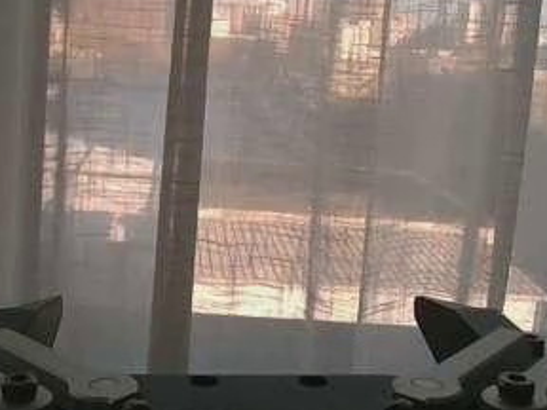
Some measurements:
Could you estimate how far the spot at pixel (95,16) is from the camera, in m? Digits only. 3.10
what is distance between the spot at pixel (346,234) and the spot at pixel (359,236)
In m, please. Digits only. 0.06
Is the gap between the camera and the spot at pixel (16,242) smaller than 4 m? Yes
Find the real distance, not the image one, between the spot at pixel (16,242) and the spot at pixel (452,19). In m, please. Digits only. 2.17
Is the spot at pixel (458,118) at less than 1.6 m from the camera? No
